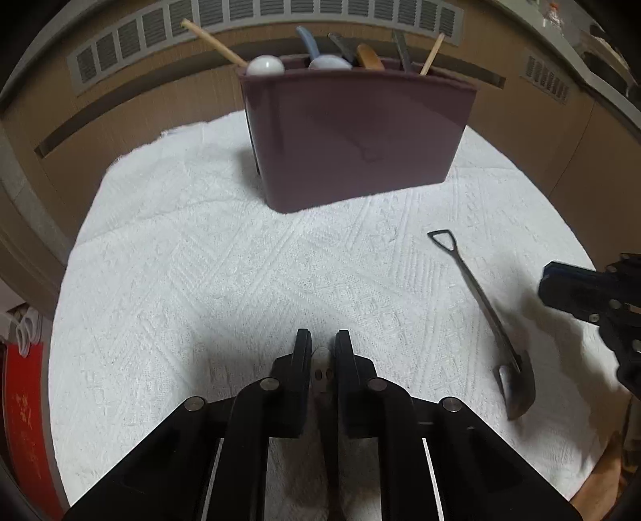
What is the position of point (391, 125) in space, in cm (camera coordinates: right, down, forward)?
(4.9, -10.1, 14.5)

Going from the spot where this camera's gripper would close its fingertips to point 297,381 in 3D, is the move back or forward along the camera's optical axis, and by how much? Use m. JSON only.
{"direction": "back", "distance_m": 0.047}

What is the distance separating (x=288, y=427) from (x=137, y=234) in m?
0.20

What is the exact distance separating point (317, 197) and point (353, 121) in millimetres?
65

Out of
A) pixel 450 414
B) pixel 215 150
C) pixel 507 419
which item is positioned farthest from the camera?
pixel 215 150

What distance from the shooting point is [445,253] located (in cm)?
16.5

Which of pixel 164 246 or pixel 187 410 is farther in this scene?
pixel 164 246

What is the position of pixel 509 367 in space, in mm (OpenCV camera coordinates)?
(121, 62, 115)

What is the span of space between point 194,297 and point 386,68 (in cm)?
25.1

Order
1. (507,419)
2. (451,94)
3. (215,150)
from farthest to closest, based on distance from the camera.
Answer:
(215,150), (451,94), (507,419)

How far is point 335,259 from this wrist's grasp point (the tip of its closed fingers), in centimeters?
5.2

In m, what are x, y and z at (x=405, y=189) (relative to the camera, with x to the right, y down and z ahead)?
(0.076, -0.074, 0.205)

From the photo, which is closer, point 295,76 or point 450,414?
point 450,414

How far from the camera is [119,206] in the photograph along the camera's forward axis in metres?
0.19

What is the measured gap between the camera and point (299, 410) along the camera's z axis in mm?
71

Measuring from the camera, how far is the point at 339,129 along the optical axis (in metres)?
0.14

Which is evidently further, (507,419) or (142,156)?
(142,156)

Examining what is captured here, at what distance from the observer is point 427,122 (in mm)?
149

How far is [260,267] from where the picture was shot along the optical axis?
15.6cm

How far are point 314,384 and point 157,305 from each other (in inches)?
4.50

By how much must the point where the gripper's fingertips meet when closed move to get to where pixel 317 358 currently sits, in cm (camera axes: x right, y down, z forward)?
(-0.2, 1.2, -0.5)

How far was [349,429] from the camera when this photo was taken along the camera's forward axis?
65 millimetres

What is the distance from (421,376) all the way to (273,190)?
0.506 ft

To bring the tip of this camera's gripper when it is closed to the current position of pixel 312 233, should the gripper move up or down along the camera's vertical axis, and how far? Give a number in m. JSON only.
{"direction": "up", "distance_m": 0.061}

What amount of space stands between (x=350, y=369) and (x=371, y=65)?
21.3 cm

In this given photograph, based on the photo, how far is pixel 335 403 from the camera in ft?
0.37

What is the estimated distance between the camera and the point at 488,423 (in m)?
0.10
